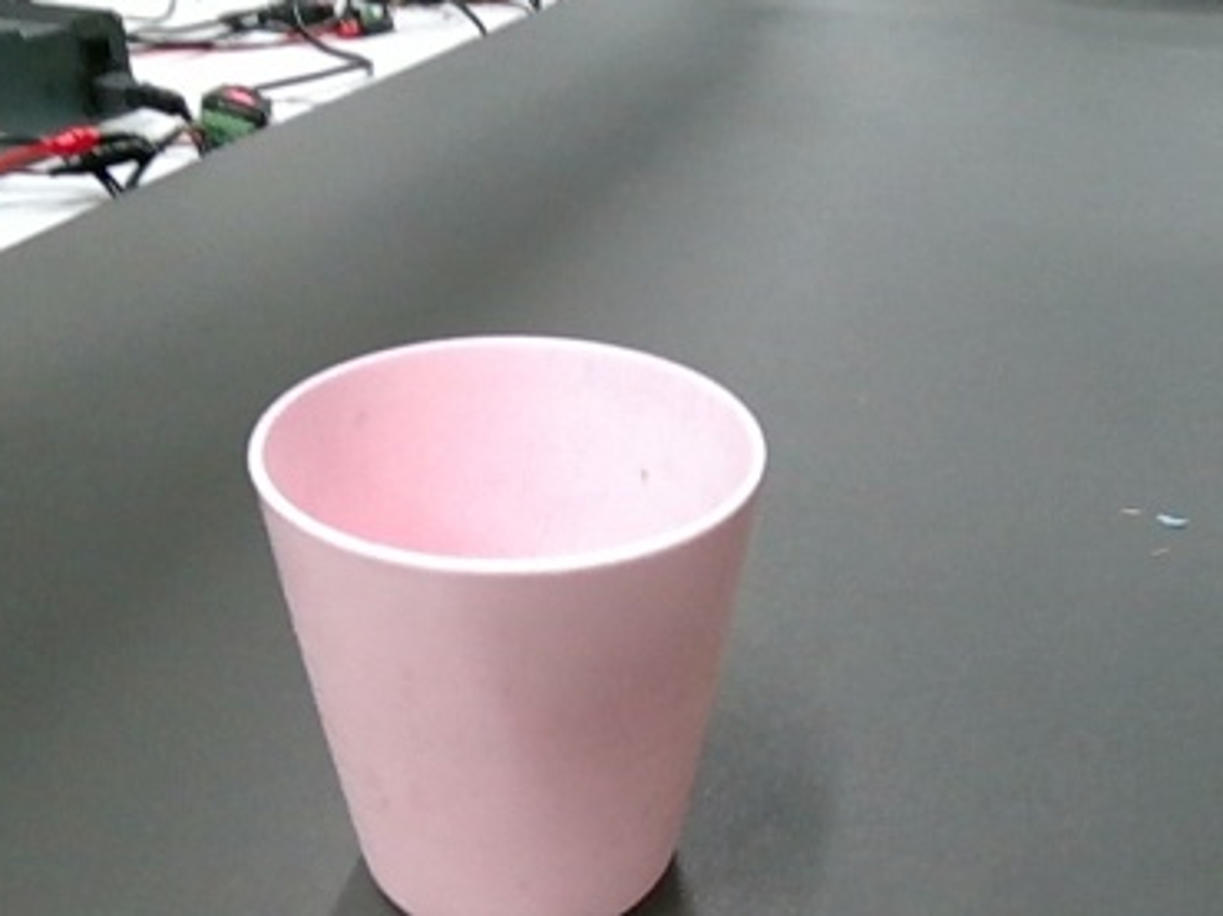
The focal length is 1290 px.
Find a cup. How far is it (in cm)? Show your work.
Pixel: (504, 517)
Edge pixels: (474, 340), (630, 904)
Apparent span = sqrt((630 - 474)^2 + (904 - 340)^2) = 585 px
Actual span: about 9.9 cm
Distance from the camera = focal length * actual span / apparent span = 1290 * 9.9 / 585 = 21.8 cm
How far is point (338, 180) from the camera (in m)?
0.595
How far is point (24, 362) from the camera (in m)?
0.411
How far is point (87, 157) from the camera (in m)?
0.581
